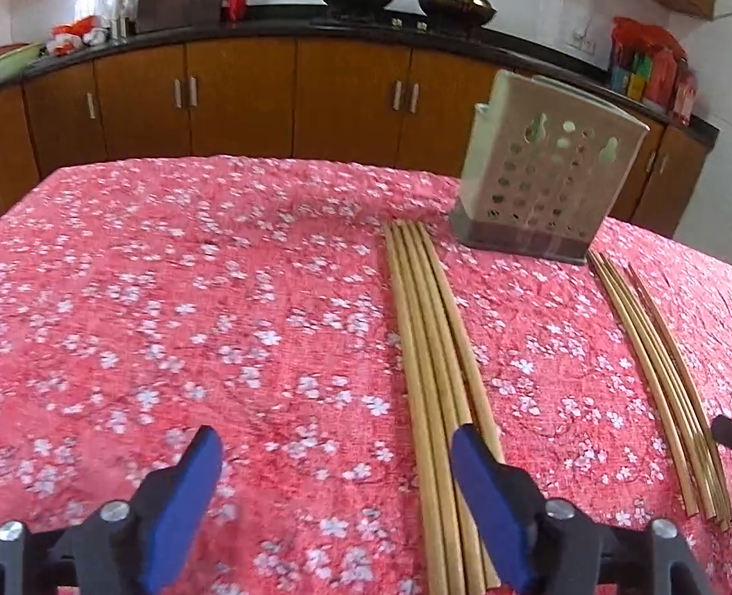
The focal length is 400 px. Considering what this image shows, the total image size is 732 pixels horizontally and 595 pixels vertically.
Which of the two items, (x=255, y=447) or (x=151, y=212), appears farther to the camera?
(x=151, y=212)

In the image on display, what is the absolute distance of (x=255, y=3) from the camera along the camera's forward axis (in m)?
1.386

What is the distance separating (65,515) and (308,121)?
1.384m

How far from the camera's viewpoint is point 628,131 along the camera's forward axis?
0.777 ft

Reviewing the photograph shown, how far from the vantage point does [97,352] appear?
18.4 cm

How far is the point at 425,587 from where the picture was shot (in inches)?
4.78

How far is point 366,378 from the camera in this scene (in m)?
0.199

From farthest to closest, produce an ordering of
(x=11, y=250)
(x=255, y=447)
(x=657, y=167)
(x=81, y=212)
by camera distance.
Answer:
(x=657, y=167)
(x=81, y=212)
(x=11, y=250)
(x=255, y=447)

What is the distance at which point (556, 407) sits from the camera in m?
0.198

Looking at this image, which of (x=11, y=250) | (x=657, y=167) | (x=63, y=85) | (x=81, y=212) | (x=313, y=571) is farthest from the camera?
(x=657, y=167)

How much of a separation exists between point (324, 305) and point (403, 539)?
0.141 metres

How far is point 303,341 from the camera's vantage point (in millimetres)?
212

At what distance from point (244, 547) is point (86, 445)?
0.298 ft

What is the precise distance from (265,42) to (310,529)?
137.6cm

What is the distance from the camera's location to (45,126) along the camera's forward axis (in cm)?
111.2

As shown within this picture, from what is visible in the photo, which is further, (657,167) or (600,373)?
(657,167)

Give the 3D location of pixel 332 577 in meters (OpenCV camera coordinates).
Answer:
(-0.011, 0.104, 0.121)

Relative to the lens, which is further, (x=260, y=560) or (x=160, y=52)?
(x=160, y=52)

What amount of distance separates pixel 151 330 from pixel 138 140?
1424 mm

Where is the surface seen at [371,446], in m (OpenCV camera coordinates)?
(0.003, 0.067, 0.169)

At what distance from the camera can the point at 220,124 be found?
125.9cm

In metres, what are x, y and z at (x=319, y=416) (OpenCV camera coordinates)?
(-0.021, 0.055, 0.177)

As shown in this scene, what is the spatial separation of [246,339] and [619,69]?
7.300ft
